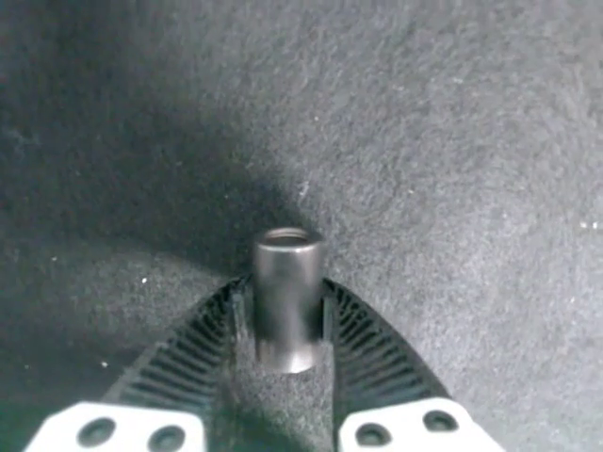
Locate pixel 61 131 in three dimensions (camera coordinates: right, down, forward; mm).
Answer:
(-70, -26, 128)

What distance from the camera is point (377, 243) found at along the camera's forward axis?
135 millimetres

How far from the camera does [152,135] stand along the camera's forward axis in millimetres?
128

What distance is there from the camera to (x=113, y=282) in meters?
0.14

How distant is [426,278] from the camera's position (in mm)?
138

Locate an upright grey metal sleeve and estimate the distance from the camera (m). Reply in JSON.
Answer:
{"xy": [287, 312], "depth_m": 0.115}

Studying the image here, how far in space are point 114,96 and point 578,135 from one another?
0.447 feet

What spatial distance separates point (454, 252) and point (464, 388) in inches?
1.99

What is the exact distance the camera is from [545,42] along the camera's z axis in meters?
0.12

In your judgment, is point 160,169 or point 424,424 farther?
point 160,169

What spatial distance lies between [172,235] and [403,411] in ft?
0.28

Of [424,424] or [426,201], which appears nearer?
[424,424]

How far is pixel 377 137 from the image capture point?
0.13 metres

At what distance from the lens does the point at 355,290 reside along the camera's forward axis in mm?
141

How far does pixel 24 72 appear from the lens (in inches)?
4.87

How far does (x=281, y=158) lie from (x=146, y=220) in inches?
1.84

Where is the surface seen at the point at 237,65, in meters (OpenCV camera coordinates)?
(-0.017, -0.044, 0.123)
